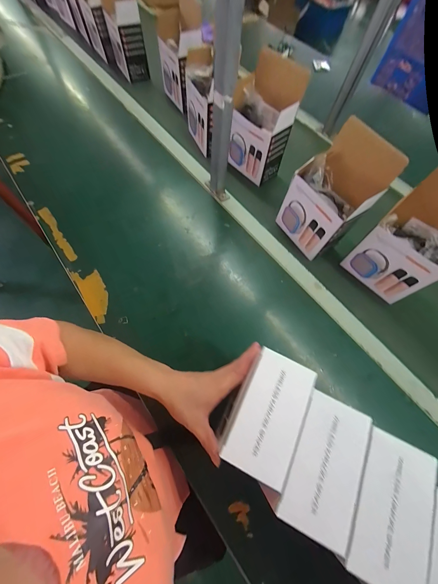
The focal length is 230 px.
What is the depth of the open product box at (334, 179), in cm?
48.6
